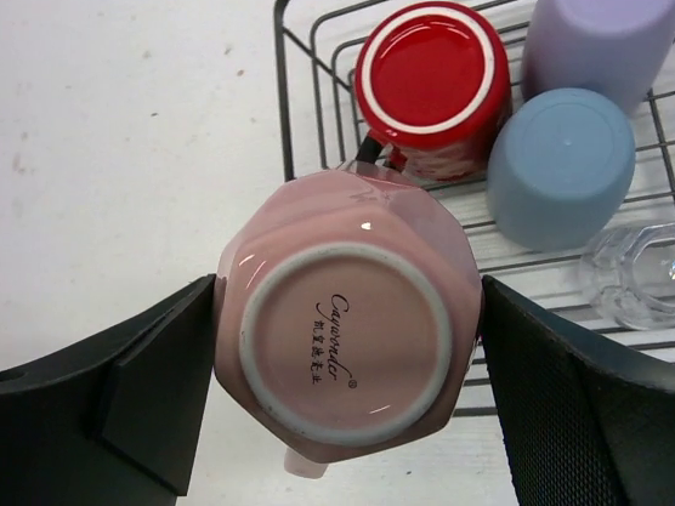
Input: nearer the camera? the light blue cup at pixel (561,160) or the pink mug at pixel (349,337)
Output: the pink mug
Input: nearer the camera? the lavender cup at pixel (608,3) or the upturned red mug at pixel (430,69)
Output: the lavender cup
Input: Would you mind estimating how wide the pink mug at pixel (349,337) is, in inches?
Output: 2.6 in
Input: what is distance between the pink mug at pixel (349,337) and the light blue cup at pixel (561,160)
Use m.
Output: 0.143 m
